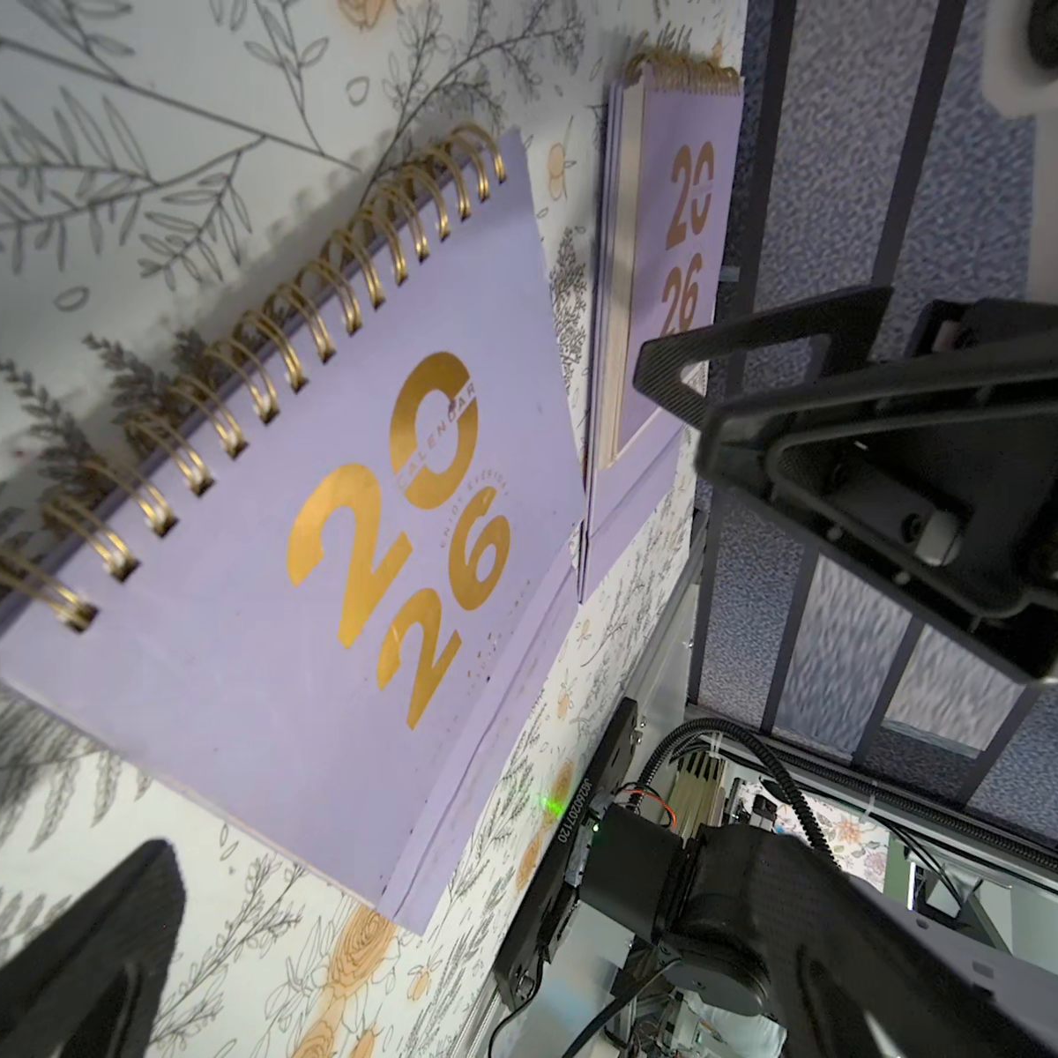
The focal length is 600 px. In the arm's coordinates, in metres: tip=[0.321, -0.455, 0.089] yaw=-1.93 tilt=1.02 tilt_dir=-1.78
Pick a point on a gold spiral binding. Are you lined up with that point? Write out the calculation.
Gold spiral binding: pixel (9, 567)
Spot straight below the gripper: (226, 731)
Gap right in the image ~ -0.029 m
Gap up in the image ~ 0.045 m
Image right, in the arm's axes = (cos(yaw), sin(yaw)) = (cos(-1.93), sin(-1.93)) = (-0.352, -0.936)
Image up, in the arm's axes = (-sin(yaw), cos(yaw)) = (0.936, -0.352)
Move = gap right * image right + gap up * image up = -0.029 * (-0.352, -0.936) + 0.045 * (0.936, -0.352) = (0.052, 0.011) m
Goal = tip + move = (0.321, -0.455) + (0.052, 0.011) = (0.373, -0.444) m
Distance to move = sqrt(0.052**2 + 0.011**2) = 0.053 m
Lined up (within 0.02 m)? 0.053 >= 0.02, so no
